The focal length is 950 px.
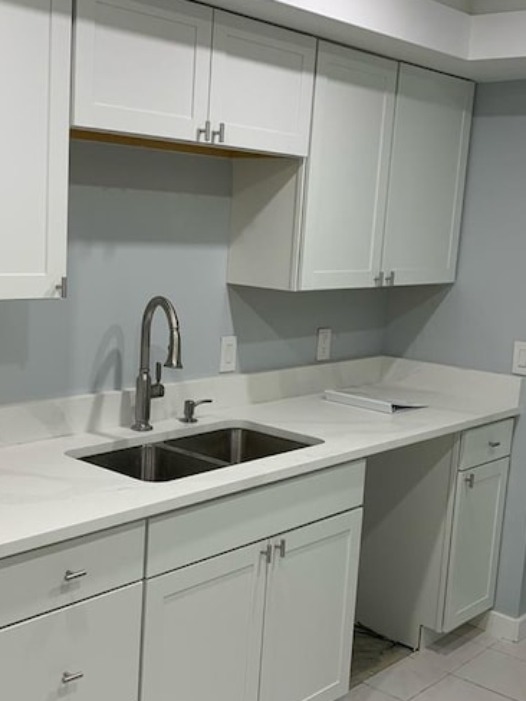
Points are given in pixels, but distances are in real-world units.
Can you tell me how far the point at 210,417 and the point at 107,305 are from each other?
53cm

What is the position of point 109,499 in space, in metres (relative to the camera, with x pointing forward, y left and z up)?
(2.13, 0.35, -0.34)

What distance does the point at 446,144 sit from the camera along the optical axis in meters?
3.48

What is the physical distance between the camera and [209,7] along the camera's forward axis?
8.32 feet

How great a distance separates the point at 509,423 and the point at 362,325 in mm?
687

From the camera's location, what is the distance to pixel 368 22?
275 centimetres

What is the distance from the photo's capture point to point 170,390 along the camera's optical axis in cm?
297

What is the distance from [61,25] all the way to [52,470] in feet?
3.41

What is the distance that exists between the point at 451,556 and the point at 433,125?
1.53m

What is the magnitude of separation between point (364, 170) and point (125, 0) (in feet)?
3.58

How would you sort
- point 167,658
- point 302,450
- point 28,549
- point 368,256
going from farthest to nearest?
point 368,256, point 302,450, point 167,658, point 28,549

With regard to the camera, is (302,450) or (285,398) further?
(285,398)

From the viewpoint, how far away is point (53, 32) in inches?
85.2

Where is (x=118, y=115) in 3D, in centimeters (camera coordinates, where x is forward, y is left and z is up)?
(234, 35, 57)

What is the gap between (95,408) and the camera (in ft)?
8.96

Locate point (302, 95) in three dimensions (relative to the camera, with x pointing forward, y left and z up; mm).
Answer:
(2859, -116, 751)

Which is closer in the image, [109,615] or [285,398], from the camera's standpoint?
[109,615]

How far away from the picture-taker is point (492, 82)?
3544 mm

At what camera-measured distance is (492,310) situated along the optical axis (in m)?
3.61

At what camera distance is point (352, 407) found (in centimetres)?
335

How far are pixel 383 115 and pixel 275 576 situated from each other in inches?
61.3

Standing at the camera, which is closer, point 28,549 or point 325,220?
point 28,549

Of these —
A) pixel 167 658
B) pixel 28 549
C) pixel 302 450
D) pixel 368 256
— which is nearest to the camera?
pixel 28 549
